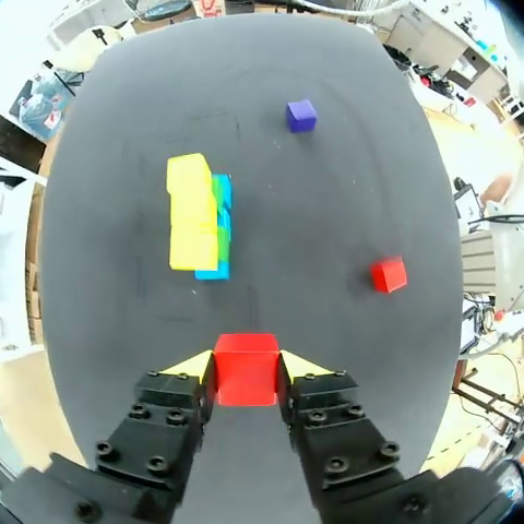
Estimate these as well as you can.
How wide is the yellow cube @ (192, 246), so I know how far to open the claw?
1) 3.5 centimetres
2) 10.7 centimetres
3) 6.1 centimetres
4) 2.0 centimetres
1
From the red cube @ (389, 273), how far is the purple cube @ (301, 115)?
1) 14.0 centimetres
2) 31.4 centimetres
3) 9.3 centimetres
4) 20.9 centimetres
4
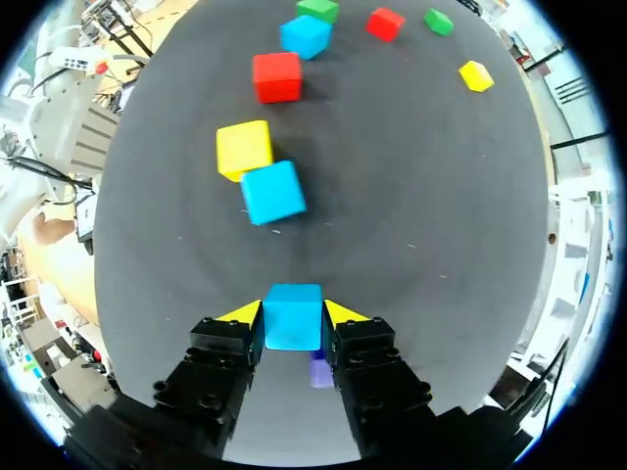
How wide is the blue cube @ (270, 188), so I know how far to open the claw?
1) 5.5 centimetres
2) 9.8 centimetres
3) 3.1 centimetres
3
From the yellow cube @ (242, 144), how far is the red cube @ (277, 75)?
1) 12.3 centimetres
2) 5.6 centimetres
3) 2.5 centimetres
2
